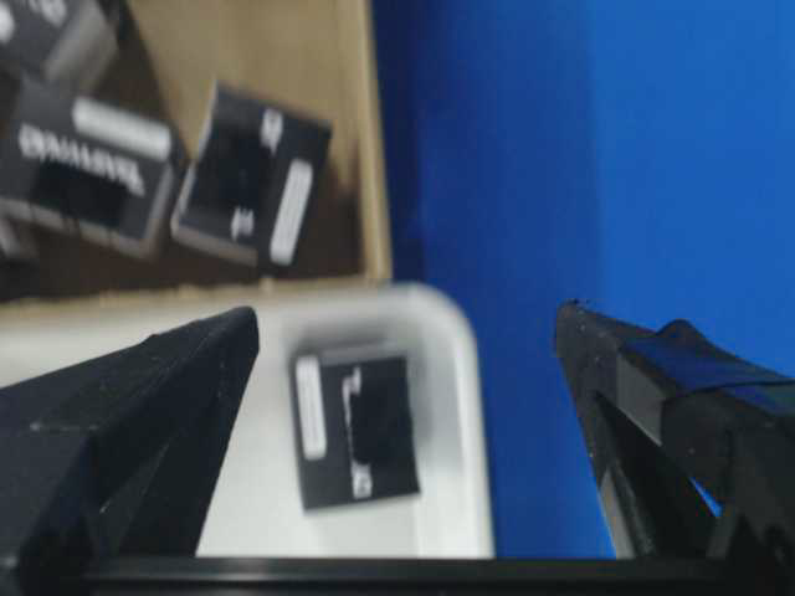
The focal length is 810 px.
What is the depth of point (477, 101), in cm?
38.4
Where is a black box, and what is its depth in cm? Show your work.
Position in the image: (252, 179)
Edge pixels: (196, 162), (308, 200)
Apparent size = sqrt((308 - 196)**2 + (200 - 162)**2) = 118 px
Physical size ~ 4.5 cm
Depth = focal length * physical size / apparent size = 810 * 4.5 / 118 = 30.9 cm
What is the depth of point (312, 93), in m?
0.368
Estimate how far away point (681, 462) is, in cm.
10.2
